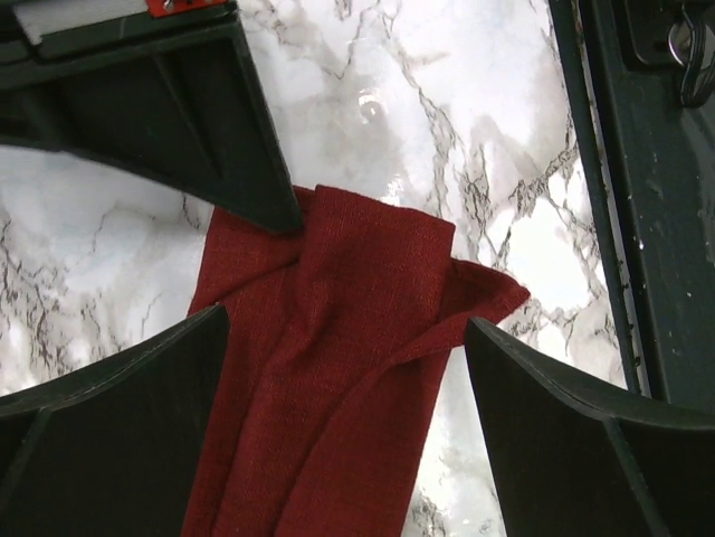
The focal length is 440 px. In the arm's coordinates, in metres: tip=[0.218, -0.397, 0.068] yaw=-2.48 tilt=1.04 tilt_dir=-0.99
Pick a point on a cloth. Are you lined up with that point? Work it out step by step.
Cloth: at (351, 310)
Spot straight below the gripper: (336, 331)
Error right in the picture ~ 0.006 m
Error up in the picture ~ 0.008 m
Picture right, in the arm's axes = (cos(yaw), sin(yaw)) = (cos(-2.48), sin(-2.48)) = (-0.789, -0.614)
Picture up, in the arm's axes = (-sin(yaw), cos(yaw)) = (0.614, -0.789)
Move = error right * picture right + error up * picture up = 0.006 * (-0.789, -0.614) + 0.008 * (0.614, -0.789) = (0.000, -0.010) m
Goal = tip + move = (0.218, -0.397) + (0.000, -0.010) = (0.218, -0.407) m
Length of the move = sqrt(0.000**2 + (-0.010)**2) = 0.010 m
Lined up (within 0.02 m)? 0.010 < 0.02, so yes
